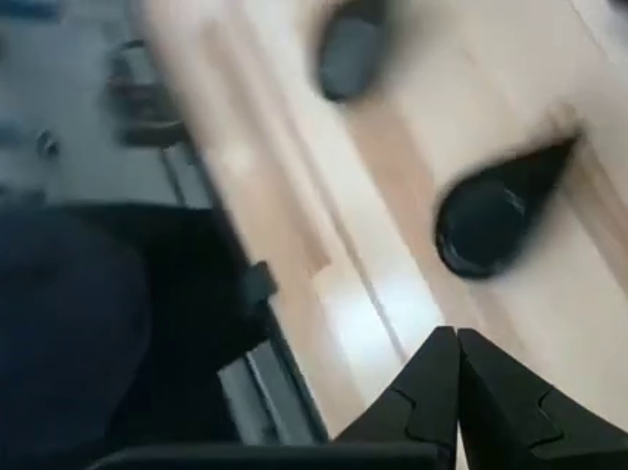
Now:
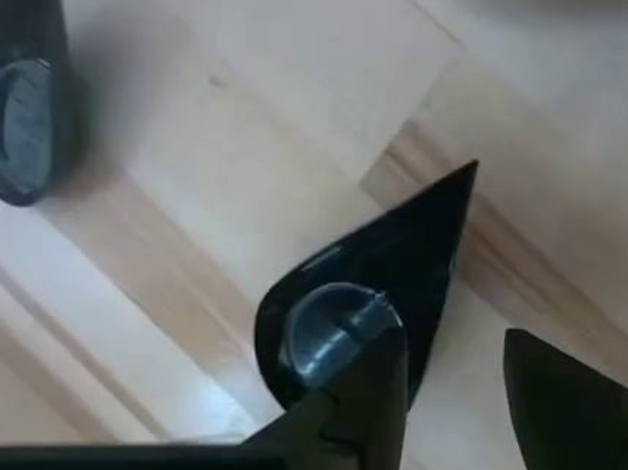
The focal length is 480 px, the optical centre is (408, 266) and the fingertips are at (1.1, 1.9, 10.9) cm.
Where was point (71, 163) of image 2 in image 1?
[365, 84]
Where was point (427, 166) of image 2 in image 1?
[563, 121]
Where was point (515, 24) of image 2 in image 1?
out of view
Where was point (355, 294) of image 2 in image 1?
[501, 192]
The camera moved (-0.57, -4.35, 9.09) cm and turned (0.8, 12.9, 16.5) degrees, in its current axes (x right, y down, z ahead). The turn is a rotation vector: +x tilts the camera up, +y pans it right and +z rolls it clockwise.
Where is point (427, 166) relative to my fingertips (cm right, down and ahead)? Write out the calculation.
Same point in image 1: (563, 121)
Lens distortion: small
Corrected for the turn = (563, 121) rotated by (-0.8, -12.9, -16.5) degrees = (407, 112)
Shift in y = 112 - 166 = -54 px
Pixels from centre = 112 - 266 = -154 px
Depth = (focal length × move down - pixels from centre × move ahead) / shift = (480 × (-4.35) - (-154) × 9.09) / (-54) = (-2088 - (-1399.86)) / (-54) = -688.14 / (-54) = 12.7 cm
Right of the camera = (x - centre x) × depth / focal length = (427 - 408) × 12.7 / 480 = 0.5 cm
Down from the camera = (y - centre y) × depth / focal length = (166 - 266) × 12.7 / 480 = -2.6 cm
Offset = (right, down, depth) - fingertips = (0.5, -2.6, 12.7) - (1.1, 1.9, 10.9) = (-0.6, -4.5, 1.8) cm
Between the fingers? no
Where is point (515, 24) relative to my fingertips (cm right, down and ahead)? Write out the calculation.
Same point in image 1: out of view, so can't triangulate
Estimated depth ≈ 11.2 cm
Right of the camera = (x - centre x) × depth / focal length = (515 - 408) × 11.2 / 480 = 2.5 cm
Down from the camera = (y - centre y) × depth / focal length = (24 - 266) × 11.2 / 480 = -5.6 cm
Offset = (right, down, depth) - fingertips = (2.5, -5.6, 11.2) - (1.1, 1.9, 10.9) = (1.4, -7.5, 0.3) cm
Between the fingers? no
